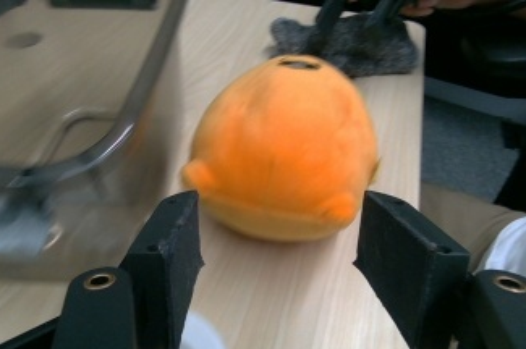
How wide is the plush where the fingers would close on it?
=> 11.3 cm.
